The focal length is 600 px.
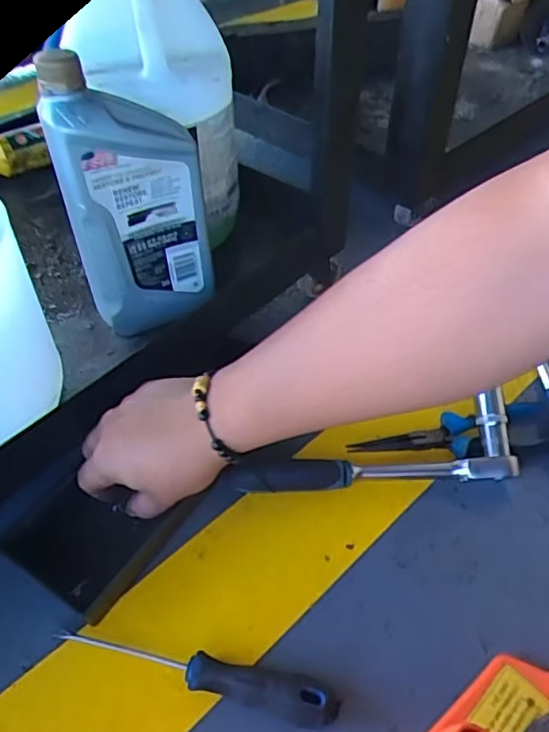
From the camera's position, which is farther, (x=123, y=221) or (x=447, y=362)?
(x=123, y=221)

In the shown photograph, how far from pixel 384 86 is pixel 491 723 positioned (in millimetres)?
883

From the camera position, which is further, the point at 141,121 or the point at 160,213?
the point at 160,213

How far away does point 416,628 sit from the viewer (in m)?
0.432

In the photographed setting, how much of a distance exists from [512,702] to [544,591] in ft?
0.319

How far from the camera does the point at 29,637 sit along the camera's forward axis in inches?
16.40

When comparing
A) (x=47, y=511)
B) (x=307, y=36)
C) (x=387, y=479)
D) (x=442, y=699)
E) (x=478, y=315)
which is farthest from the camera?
(x=307, y=36)

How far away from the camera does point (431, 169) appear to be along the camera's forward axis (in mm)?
716

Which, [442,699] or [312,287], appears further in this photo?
[312,287]

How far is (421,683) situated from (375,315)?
26.4 centimetres

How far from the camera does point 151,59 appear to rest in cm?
48.6

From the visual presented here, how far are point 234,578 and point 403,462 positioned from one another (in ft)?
0.567

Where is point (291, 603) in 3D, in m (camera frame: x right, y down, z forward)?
(0.013, 0.176, 0.445)

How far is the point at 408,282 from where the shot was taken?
0.967ft

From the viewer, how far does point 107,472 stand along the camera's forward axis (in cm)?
41.1

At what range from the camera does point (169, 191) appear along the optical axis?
1.561ft

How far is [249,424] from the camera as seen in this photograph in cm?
37.1

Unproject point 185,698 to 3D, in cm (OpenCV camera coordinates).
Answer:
(-5.8, 21.7, 39.2)

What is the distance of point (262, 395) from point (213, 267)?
22.7 centimetres

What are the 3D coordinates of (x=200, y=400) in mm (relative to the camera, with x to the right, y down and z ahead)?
(-48, 22, 391)

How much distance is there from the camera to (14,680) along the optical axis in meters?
0.406

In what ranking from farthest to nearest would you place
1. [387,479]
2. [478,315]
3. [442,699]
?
[387,479], [442,699], [478,315]

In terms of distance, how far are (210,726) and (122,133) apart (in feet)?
1.320
